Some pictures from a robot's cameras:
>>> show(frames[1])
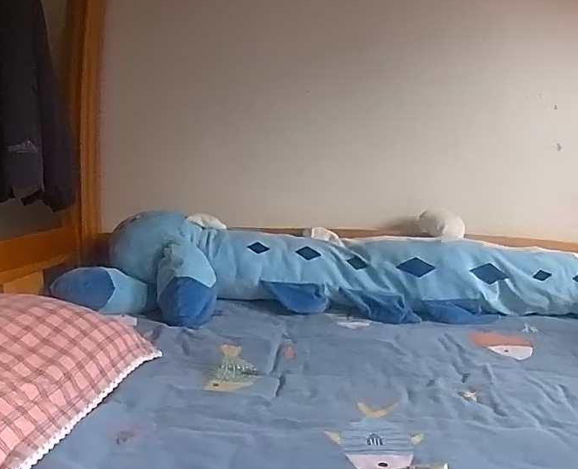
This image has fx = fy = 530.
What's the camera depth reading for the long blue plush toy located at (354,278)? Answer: Approximately 3.9 ft
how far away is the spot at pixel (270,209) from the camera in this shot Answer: Approximately 4.6 ft
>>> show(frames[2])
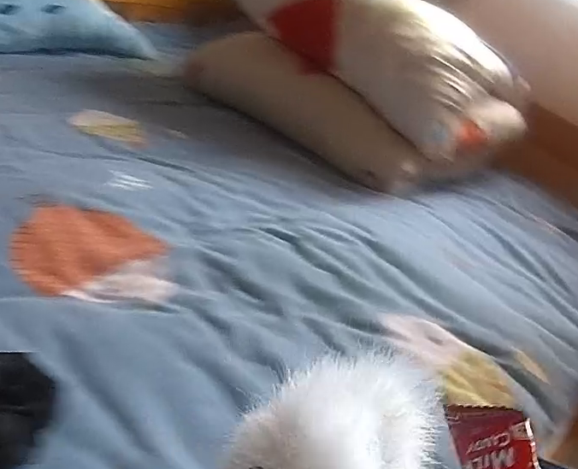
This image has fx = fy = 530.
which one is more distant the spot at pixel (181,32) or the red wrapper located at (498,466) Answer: The spot at pixel (181,32)
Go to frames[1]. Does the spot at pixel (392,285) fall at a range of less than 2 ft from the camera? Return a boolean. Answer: False
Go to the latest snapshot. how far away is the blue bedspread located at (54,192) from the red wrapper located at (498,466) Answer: Approximately 1.6 ft
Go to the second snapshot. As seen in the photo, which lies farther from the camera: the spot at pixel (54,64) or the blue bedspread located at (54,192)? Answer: The spot at pixel (54,64)
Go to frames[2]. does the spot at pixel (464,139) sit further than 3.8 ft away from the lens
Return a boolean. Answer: False
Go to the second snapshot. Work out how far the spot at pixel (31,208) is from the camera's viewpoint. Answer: Approximately 1.5 ft
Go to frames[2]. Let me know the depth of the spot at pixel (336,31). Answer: Approximately 2.7 ft
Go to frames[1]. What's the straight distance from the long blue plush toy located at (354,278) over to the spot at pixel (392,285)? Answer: Approximately 0.3 ft
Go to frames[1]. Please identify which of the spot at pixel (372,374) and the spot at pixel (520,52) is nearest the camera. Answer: The spot at pixel (372,374)
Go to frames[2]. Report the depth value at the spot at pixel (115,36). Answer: Approximately 3.7 ft
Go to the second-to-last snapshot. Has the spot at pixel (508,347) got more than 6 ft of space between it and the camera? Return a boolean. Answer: False
